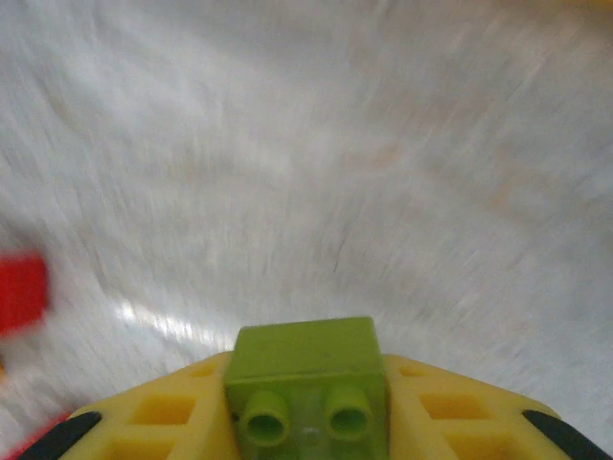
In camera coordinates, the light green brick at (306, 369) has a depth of 0.074m.
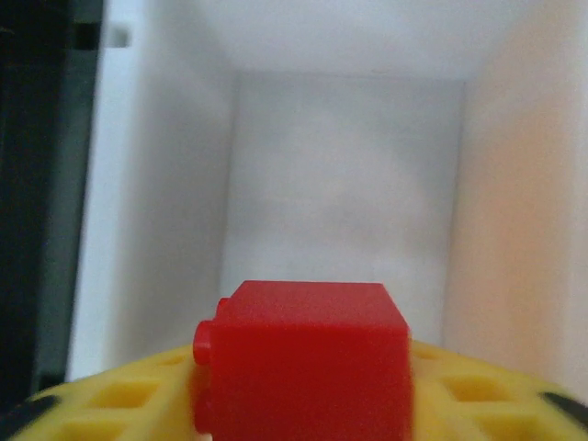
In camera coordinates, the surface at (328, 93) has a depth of 0.154m.
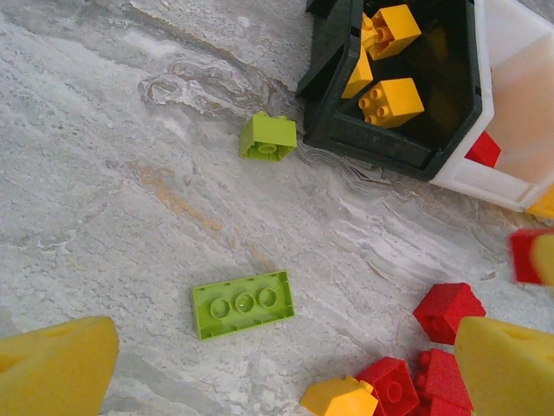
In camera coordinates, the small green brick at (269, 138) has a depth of 0.227m.
